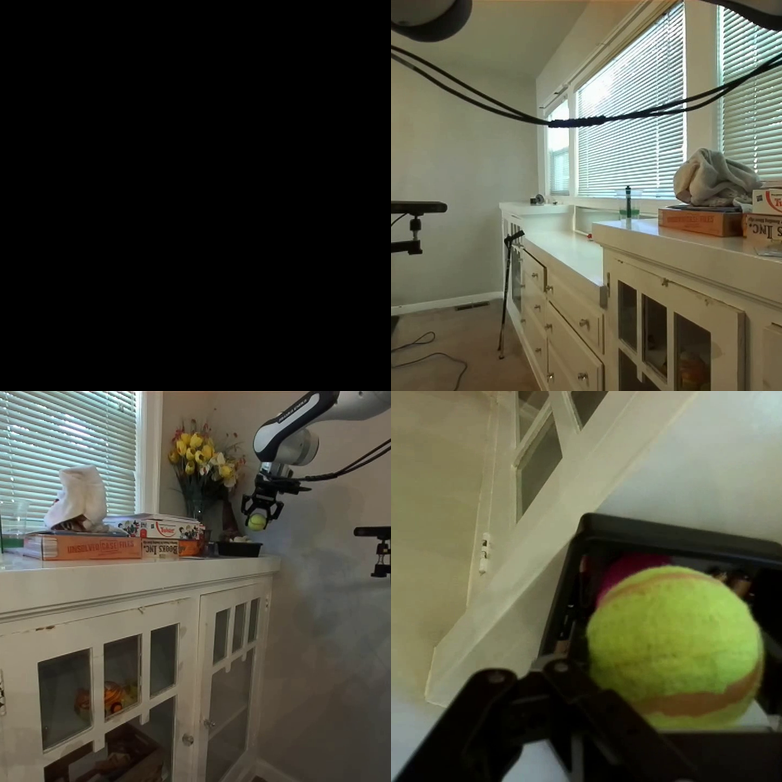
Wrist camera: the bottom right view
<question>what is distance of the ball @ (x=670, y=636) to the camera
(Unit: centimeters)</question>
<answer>13.0 cm</answer>
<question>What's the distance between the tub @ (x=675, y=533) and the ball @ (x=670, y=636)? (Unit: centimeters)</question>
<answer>11.7 cm</answer>
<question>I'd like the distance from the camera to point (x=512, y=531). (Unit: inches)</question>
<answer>17.6 in</answer>
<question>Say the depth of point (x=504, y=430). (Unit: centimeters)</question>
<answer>74.3 cm</answer>
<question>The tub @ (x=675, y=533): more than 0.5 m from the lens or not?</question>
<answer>nope</answer>
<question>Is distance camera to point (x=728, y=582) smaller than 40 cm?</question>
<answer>yep</answer>
